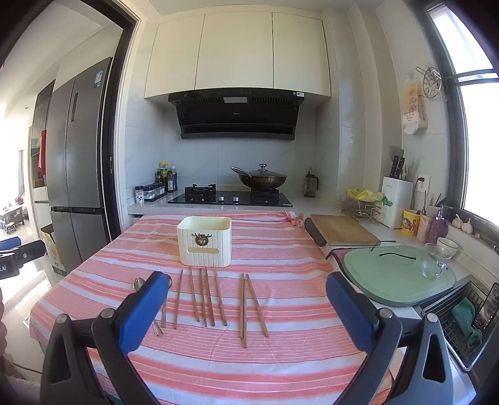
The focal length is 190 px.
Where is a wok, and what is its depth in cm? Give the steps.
Position in the image: (262, 179)
Edge pixels: (240, 179), (285, 174)
Apparent span = √((285 − 240)² + (179 − 174)²) = 45 px
True span ≈ 29.3 cm
Depth = focal length × true span ÷ apparent span = 190 × 29.3 ÷ 45 = 123.7 cm
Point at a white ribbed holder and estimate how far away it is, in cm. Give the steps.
Position in the image: (205, 238)
Edge pixels: (178, 241), (231, 242)
Apparent span = √((231 − 178)² + (242 − 241)²) = 53 px
True span ≈ 16.1 cm
Depth = focal length × true span ÷ apparent span = 190 × 16.1 ÷ 53 = 57.7 cm
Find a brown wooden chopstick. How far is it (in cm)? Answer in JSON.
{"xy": [260, 315], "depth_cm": 38.4}
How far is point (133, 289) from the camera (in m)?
0.424
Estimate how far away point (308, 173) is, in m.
1.386
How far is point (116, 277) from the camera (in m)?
0.458
